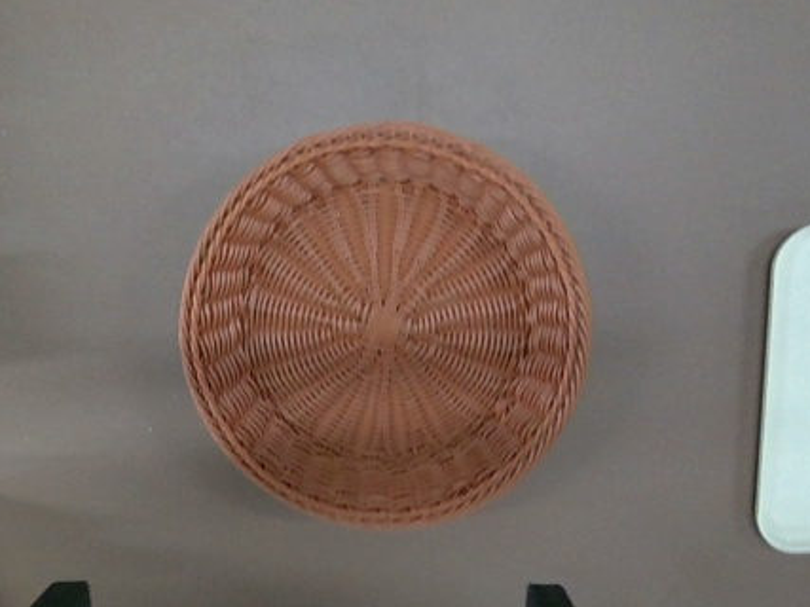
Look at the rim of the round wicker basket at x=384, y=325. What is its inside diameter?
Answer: 273 millimetres.
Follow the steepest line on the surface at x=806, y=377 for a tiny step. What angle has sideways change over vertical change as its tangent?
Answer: 90 deg.
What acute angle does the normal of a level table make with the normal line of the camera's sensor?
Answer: 7 deg.
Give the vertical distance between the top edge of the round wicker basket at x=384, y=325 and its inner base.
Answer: 49 millimetres.
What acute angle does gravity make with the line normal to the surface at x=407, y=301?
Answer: 1 deg.
